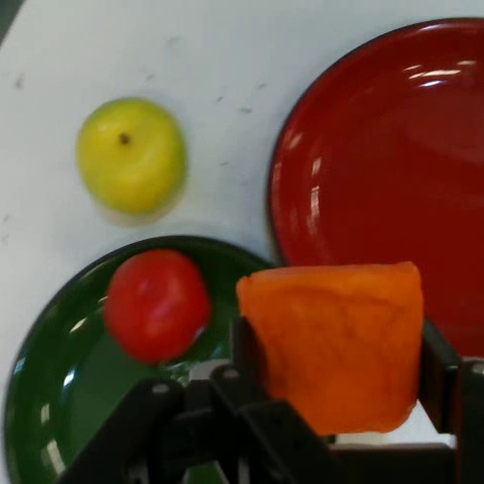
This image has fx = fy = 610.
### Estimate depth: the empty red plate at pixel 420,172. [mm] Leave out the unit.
433

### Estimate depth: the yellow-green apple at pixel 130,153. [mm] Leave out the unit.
419

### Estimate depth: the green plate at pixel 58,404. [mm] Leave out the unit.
429

